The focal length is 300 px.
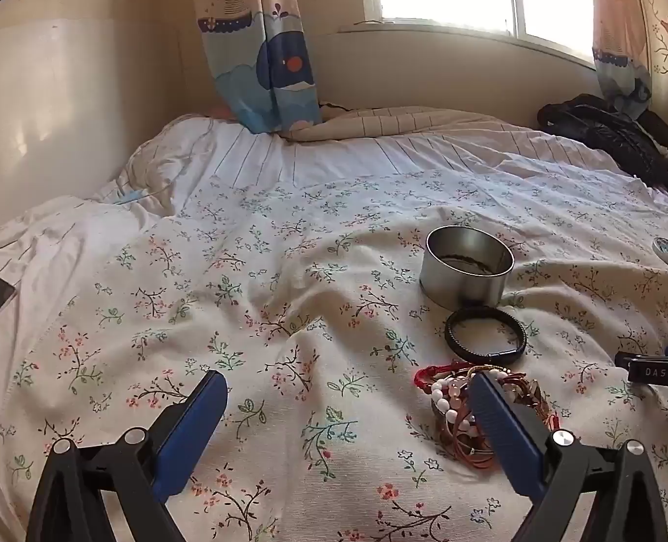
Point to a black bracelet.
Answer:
(486, 338)

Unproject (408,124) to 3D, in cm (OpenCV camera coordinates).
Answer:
(23.4, -47.3, 86.4)

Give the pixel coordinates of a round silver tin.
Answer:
(469, 267)

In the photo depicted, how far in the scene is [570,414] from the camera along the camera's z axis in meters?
0.15

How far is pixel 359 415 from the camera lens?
182mm

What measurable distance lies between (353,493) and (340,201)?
1.490 ft

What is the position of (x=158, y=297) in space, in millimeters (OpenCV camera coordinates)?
(-208, 29, 313)

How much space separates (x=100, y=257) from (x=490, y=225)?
1.682 ft

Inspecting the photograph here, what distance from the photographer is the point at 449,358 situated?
23.9cm

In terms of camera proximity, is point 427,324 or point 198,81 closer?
point 427,324

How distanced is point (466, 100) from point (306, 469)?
126.3 centimetres

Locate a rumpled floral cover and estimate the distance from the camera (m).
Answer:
(251, 313), 0.326 m

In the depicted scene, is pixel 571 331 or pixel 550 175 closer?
pixel 571 331

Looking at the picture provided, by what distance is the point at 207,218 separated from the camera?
0.53 meters

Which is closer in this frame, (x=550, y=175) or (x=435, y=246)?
(x=435, y=246)

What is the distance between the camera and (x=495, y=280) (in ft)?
0.86

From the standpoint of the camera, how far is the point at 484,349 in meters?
0.24

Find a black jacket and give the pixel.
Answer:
[608,133]

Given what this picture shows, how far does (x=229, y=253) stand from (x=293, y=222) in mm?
142

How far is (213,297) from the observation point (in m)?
0.32

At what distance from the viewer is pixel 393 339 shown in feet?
0.80
